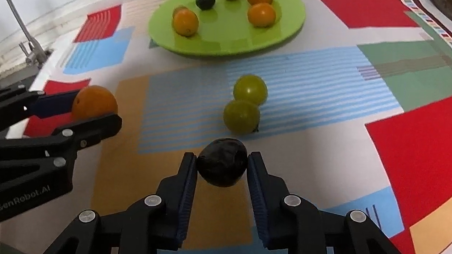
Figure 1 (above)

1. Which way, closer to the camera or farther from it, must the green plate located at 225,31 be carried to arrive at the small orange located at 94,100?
closer
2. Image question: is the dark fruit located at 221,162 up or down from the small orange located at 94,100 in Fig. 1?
down
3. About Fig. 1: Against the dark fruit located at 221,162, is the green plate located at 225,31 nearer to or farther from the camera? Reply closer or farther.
farther
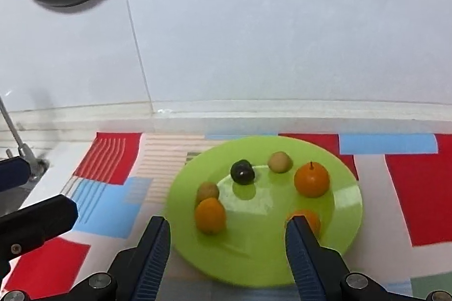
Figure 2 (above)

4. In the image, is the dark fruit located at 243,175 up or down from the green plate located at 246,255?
up
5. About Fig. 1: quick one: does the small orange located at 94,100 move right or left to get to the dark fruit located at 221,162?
right
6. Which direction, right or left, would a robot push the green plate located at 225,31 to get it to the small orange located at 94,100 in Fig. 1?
left
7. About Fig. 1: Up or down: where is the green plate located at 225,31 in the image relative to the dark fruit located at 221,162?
up
